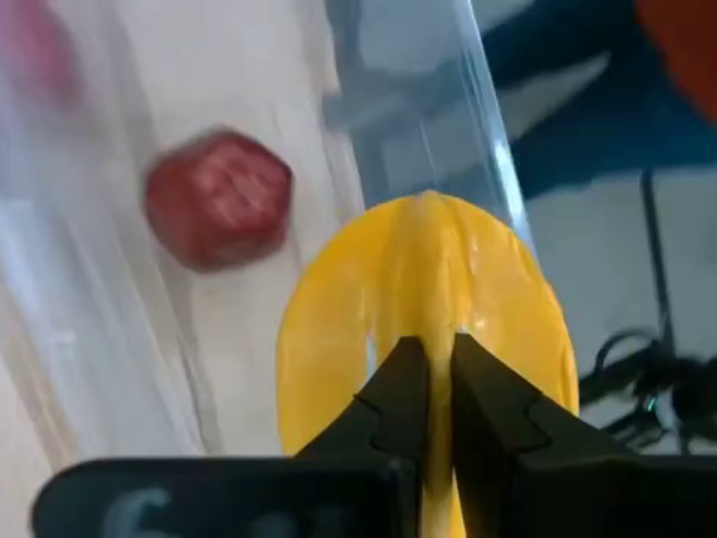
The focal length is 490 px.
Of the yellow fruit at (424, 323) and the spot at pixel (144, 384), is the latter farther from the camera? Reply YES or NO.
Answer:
YES
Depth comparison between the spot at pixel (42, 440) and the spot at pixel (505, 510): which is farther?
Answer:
The spot at pixel (42, 440)
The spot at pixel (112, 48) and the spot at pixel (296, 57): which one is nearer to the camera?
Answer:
The spot at pixel (112, 48)
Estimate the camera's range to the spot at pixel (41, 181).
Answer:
28.2 cm
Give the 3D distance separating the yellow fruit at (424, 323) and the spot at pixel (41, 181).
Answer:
26.8 cm
